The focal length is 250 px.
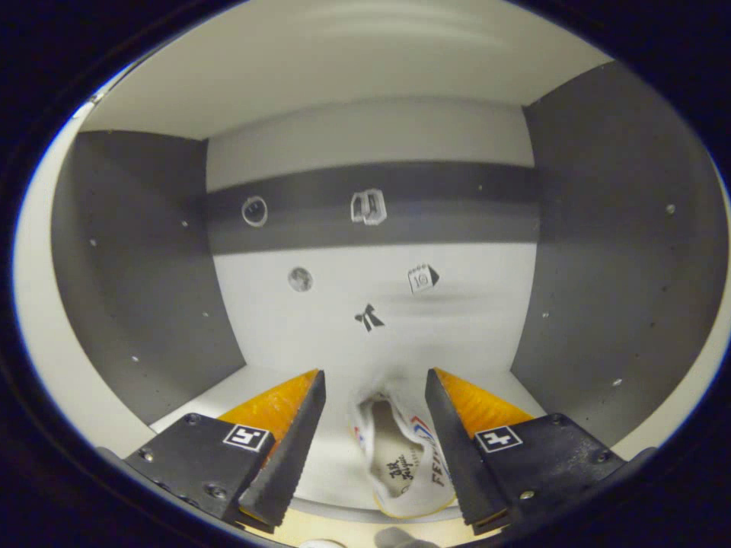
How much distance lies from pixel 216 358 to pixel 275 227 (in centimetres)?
26.2

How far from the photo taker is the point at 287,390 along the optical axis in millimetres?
113

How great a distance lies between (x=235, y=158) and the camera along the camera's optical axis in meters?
0.296

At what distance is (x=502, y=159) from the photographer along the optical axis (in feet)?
0.815

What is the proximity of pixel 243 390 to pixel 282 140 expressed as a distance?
0.443 m

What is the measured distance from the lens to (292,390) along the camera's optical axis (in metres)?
0.115

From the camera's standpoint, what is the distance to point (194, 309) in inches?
11.72

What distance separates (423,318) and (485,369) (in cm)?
16.0

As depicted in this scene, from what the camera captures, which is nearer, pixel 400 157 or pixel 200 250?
pixel 400 157

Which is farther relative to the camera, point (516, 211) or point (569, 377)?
point (516, 211)

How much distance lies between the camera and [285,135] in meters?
0.281

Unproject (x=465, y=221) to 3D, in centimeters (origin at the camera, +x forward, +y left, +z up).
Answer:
(28.2, -12.5, 7.5)

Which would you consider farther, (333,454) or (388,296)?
(388,296)

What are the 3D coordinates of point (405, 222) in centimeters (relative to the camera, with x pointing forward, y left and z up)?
(29.5, -4.9, 7.3)

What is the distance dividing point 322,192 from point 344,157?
0.198 ft

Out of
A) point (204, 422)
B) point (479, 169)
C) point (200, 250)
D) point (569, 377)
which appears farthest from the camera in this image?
point (200, 250)

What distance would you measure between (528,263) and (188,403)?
558mm

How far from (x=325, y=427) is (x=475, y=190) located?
1.283ft

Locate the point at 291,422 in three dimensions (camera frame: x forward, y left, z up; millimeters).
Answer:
(82, 33, -72)

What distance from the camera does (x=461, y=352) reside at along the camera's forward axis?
0.337 metres

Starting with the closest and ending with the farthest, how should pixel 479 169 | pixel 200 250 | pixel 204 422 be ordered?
pixel 204 422 → pixel 479 169 → pixel 200 250

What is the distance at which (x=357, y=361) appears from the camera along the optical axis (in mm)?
367

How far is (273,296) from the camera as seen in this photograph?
1.154 feet
